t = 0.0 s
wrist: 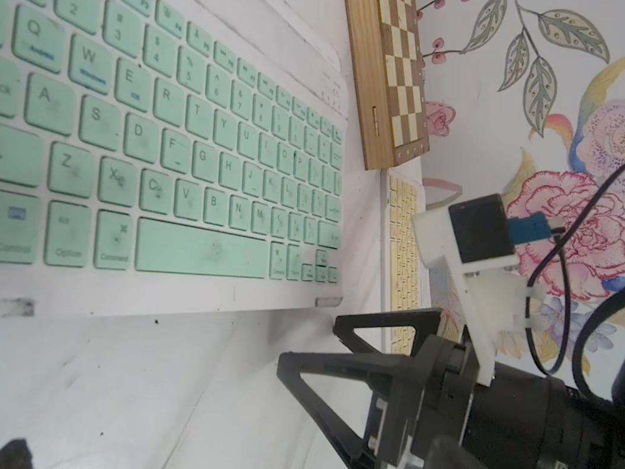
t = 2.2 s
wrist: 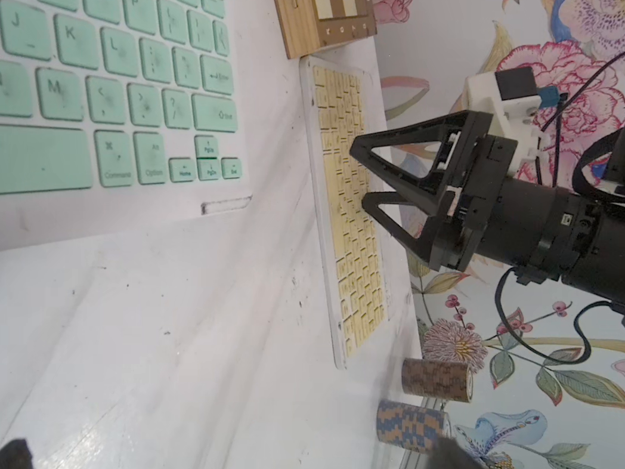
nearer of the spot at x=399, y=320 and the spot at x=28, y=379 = the spot at x=28, y=379
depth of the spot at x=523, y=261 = 30.5 cm
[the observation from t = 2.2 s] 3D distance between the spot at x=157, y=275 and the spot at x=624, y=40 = 50.1 cm
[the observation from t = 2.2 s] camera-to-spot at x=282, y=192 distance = 28.7 cm
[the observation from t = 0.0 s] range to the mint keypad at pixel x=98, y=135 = 12.8 cm
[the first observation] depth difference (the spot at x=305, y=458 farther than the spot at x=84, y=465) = 15.1 cm
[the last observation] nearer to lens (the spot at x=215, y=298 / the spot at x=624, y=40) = the spot at x=215, y=298
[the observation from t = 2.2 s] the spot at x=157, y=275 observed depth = 18.2 cm
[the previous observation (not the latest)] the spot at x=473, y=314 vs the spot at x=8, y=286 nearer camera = the spot at x=8, y=286
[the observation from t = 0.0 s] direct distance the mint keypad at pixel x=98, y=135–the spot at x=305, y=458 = 25.6 cm
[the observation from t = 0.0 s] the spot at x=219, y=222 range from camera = 18.2 cm
